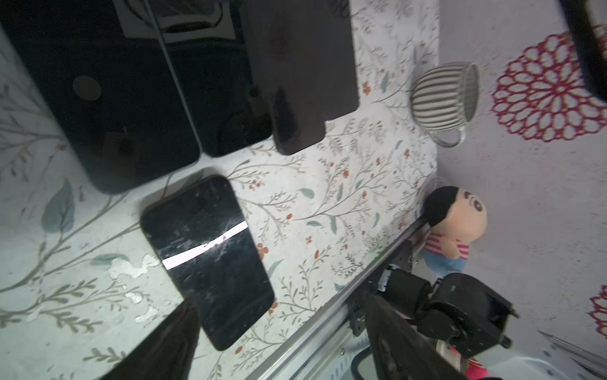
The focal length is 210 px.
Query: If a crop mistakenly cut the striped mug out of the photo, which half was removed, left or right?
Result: right
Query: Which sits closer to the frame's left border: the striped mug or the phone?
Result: the phone
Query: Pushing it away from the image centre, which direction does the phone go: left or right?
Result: left
